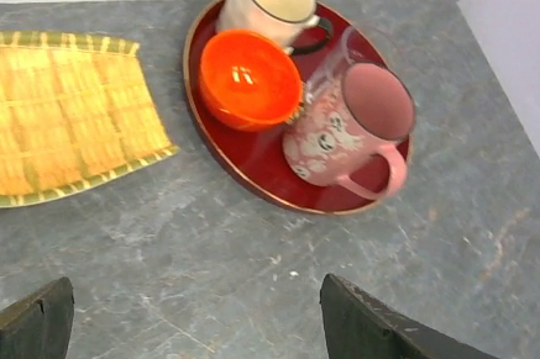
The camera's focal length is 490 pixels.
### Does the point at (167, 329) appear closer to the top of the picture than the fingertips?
No

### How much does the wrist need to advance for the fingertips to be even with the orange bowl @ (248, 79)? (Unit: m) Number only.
0.37

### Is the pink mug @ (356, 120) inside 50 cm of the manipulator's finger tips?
Yes

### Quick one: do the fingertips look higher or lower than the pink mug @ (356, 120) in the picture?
Lower

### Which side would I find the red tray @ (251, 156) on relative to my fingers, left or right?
right

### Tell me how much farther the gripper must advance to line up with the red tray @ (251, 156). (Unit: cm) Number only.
31

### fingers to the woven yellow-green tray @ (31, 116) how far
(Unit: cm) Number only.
36

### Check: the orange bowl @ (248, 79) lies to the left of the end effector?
No

